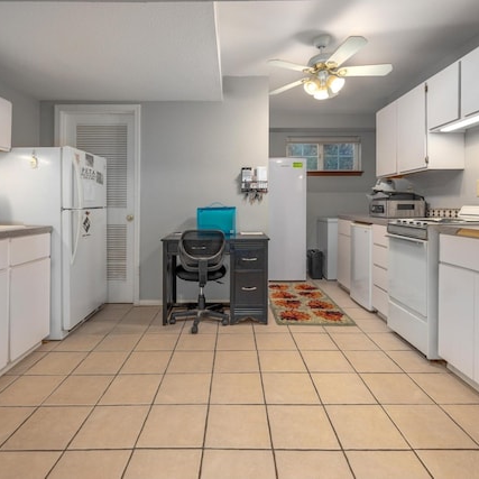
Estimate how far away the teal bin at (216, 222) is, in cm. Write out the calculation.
Edge pixels: (196, 220), (236, 220)
True span ≈ 40.7 cm
Span in the image = 236 − 196 = 40 px
Focal length ≈ 370 px
Distance = focal length × true span ÷ span in the image = 370 × 40.7 ÷ 40 = 376.5 cm
